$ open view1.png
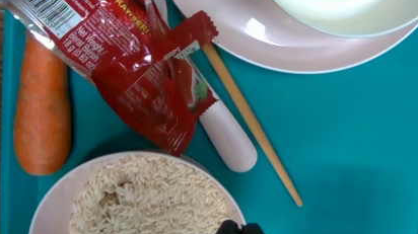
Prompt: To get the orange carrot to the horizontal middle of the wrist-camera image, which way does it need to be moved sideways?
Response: right

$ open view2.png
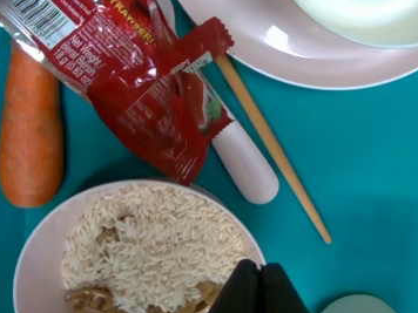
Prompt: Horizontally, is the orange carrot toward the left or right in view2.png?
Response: left

